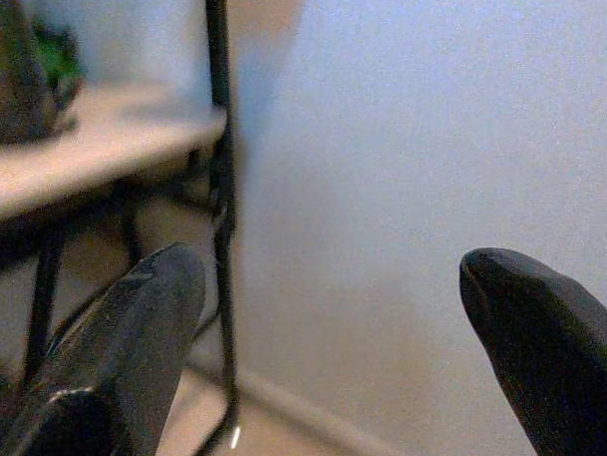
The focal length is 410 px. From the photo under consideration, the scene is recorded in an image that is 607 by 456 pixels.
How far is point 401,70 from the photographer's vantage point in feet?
1.49

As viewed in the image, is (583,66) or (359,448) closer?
(583,66)

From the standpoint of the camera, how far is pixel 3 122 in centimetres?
40.9

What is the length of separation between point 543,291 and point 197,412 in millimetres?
919

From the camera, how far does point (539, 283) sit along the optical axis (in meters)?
0.07

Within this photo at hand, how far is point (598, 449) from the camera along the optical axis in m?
0.06

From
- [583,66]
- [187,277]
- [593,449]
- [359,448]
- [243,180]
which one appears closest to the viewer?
[593,449]

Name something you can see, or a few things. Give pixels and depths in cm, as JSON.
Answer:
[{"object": "black desk leg", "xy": [222, 192], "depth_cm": 63.8}]

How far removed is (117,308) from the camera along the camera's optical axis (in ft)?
0.22

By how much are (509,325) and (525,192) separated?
16.46 inches

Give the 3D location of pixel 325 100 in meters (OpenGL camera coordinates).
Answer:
(0.027, 0.159, -0.507)

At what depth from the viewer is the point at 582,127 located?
396 mm

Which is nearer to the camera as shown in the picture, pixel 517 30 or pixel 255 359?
pixel 517 30

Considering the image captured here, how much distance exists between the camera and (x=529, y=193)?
441 millimetres

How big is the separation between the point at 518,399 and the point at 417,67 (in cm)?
42.9

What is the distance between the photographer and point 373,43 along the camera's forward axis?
45.5cm

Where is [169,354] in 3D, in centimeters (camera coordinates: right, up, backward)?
(-2.5, -2.4, -7.6)

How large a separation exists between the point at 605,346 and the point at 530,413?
22 mm
